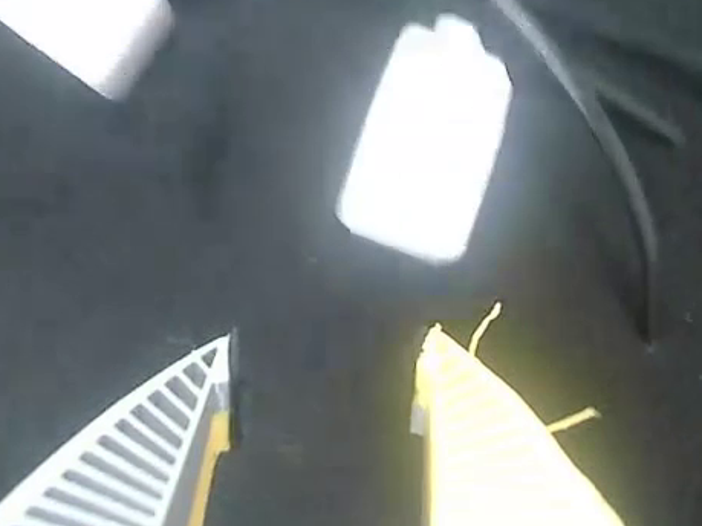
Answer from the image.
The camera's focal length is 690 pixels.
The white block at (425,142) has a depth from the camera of 0.182 meters.
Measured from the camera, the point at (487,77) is 0.186 meters away.
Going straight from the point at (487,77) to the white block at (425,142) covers 0.024 meters.
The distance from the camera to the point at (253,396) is 0.183 meters.
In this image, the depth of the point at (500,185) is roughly 0.187 meters.
